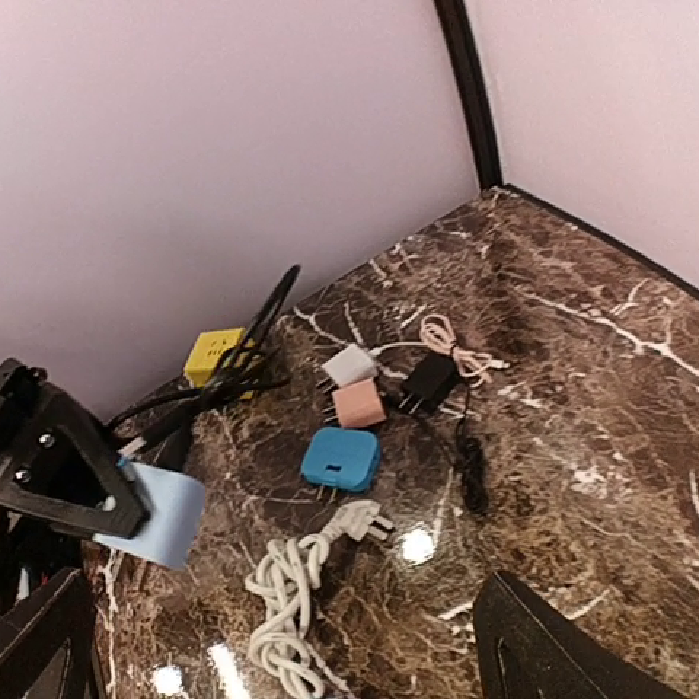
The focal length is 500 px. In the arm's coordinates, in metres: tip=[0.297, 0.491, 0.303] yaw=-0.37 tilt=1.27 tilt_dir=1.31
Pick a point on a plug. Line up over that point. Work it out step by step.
Plug: pixel (433, 379)
Spot straight below the gripper: below the image
Gap right in the image ≈ 0.046 m
Gap up in the image ≈ 0.273 m
Image right, in the arm's axes = (cos(yaw), sin(yaw)) = (cos(-0.37), sin(-0.37)) = (0.932, -0.362)
Image up, in the arm's axes = (-sin(yaw), cos(yaw)) = (0.362, 0.932)
Move = gap right · image right + gap up · image up = 0.046 · (0.932, -0.362) + 0.273 · (0.362, 0.932) = (0.142, 0.238) m
New position = tip + move = (0.297, 0.491) + (0.142, 0.238) = (0.439, 0.729) m
Distance to move = √(0.142² + 0.238²) = 0.277 m
Lined up before moving (within 0.02 m)? 0.277 ≥ 0.02, so no
